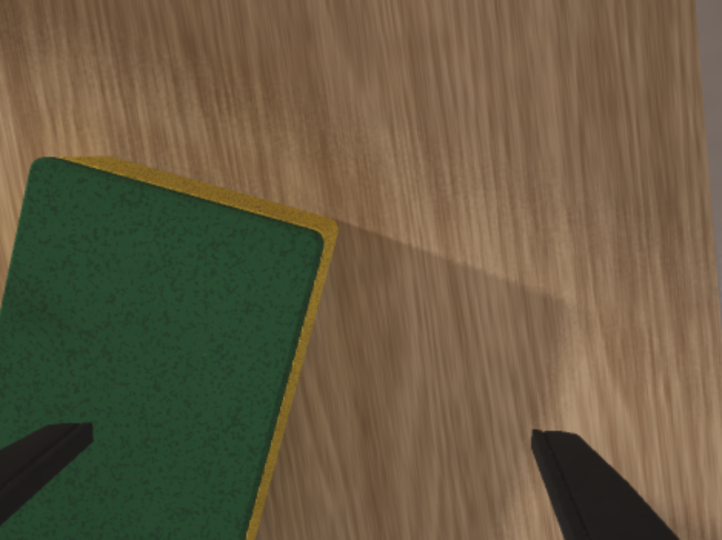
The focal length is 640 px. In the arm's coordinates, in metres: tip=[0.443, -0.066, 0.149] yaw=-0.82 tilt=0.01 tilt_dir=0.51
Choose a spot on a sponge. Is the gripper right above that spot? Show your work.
Sponge: pixel (156, 373)
Where the gripper would land: (346, 341)
Gap right in the picture ≈ -0.042 m
Gap up in the picture ≈ 0.002 m
Picture right, in the arm's axes = (cos(yaw), sin(yaw)) = (cos(-0.82), sin(-0.82)) = (0.682, -0.731)
Picture up, in the arm's axes = (-sin(yaw), cos(yaw)) = (0.731, 0.682)
Move = gap right × picture right + gap up × picture up = -0.042 × (0.682, -0.731) + 0.002 × (0.731, 0.682) = (-0.027, 0.032) m
Target = tip + move = (0.443, -0.066) + (-0.027, 0.032) = (0.416, -0.034) m
Distance to move = √((-0.027)² + 0.032²) = 0.042 m
Lined up (within 0.02 m)? 0.042 ≥ 0.02, so no
